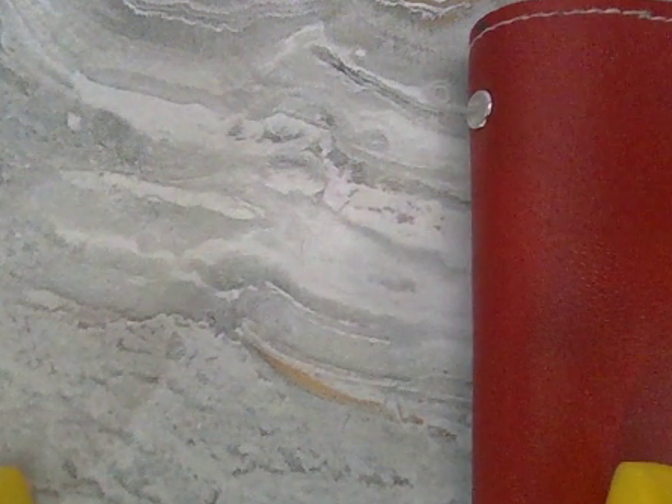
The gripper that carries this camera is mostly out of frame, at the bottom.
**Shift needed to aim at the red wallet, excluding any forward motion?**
It needs 0.051 m right and 0.054 m up.

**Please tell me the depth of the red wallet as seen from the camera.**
Around 0.096 m.

